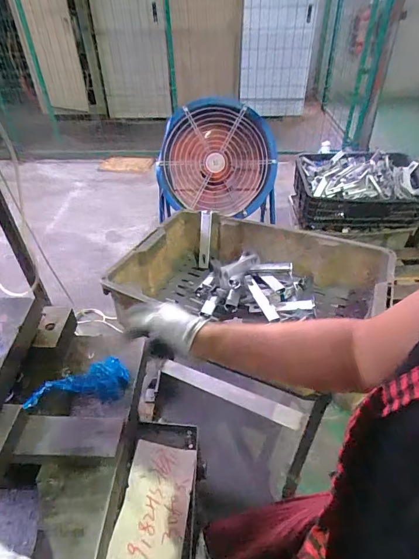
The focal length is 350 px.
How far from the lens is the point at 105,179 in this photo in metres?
2.680

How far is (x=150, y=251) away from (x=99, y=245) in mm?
1300

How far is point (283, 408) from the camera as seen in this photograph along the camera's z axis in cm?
100.1

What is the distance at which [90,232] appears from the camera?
2194 mm

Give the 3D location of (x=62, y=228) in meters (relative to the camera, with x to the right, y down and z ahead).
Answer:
(-0.916, -0.320, 2.218)

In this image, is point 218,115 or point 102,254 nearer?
point 218,115

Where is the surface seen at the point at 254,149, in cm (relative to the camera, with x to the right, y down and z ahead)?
(18.0, -51.3, 140.6)

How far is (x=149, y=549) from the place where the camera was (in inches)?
18.18

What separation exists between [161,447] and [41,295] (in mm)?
910

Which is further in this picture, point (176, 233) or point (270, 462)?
point (270, 462)

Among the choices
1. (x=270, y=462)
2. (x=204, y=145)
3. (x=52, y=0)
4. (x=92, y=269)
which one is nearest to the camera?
(x=270, y=462)

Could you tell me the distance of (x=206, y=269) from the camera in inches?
40.50

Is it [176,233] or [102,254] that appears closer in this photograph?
[176,233]

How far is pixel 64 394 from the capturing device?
51.9 centimetres

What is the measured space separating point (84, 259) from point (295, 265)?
4.505 ft

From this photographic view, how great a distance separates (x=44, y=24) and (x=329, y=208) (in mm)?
2151

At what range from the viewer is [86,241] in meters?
2.117

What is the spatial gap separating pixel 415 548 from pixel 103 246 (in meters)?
2.056

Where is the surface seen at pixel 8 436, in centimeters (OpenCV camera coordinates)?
(-24.0, 18.7, 42.4)

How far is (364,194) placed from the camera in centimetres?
165.8

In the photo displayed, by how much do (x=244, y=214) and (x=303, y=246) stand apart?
0.422 metres

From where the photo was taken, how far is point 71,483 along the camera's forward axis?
1.430ft

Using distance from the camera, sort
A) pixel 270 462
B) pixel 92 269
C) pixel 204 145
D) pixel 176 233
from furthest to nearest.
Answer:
1. pixel 92 269
2. pixel 204 145
3. pixel 270 462
4. pixel 176 233
